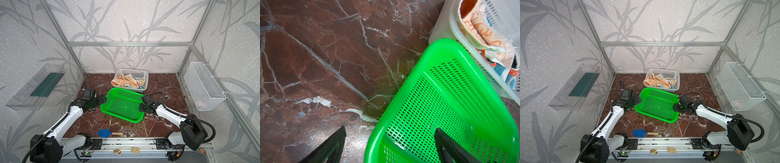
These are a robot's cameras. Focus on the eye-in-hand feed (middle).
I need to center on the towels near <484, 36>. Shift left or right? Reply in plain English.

The towels near <484, 36> lie to the gripper's right.

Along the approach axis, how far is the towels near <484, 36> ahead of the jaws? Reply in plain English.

The approach depth from the fingertips to the towels near <484, 36> is about 8.9 in.

